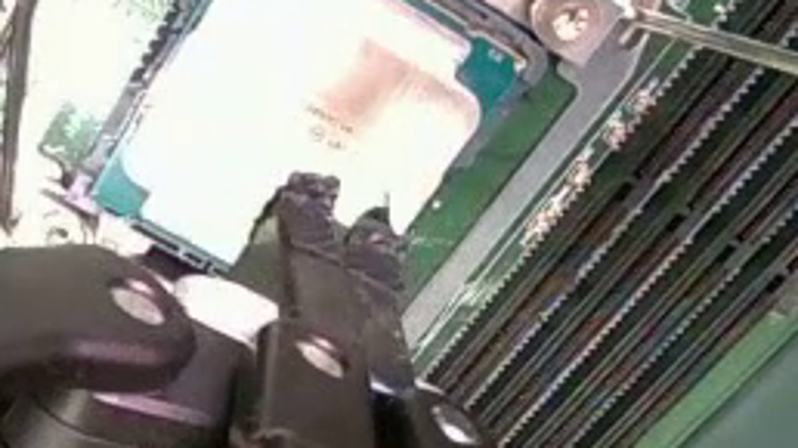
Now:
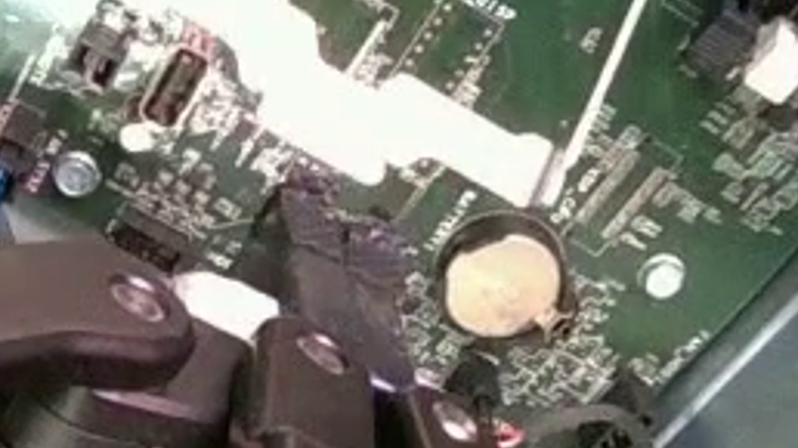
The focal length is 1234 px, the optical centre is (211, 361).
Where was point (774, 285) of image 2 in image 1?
out of view
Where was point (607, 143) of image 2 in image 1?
out of view
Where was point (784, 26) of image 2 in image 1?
out of view
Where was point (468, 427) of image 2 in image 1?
on the gripper
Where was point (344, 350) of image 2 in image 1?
on the gripper
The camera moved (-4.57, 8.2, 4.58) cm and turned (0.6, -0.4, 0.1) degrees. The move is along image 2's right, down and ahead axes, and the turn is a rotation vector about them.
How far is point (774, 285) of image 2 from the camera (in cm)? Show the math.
Match in image 1: out of view, so can't triangulate
Depth by eye ≈ 20.8 cm
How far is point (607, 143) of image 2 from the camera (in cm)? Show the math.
Match in image 1: out of view, so can't triangulate
Depth by eye ≈ 19.8 cm
